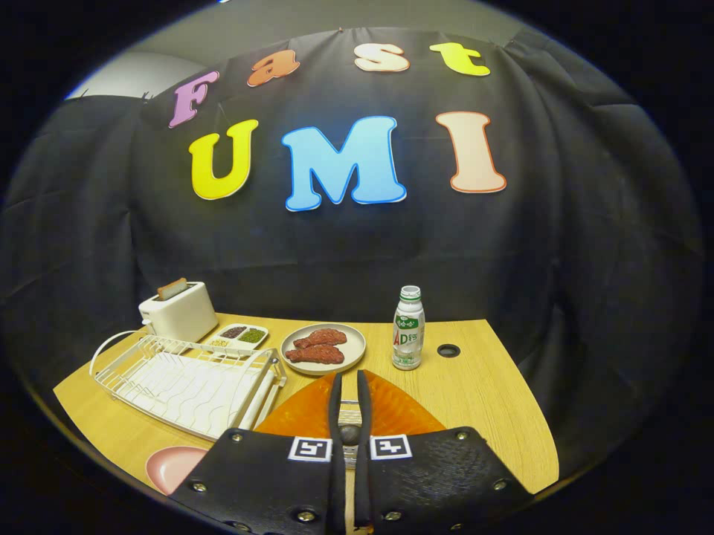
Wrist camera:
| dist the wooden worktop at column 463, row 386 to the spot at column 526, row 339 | 468 millimetres |
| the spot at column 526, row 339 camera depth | 656 millimetres |
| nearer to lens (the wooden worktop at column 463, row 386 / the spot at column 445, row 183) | the wooden worktop at column 463, row 386 |
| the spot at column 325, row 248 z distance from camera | 701 millimetres |
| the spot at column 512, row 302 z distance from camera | 635 millimetres |
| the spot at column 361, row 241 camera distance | 677 millimetres |
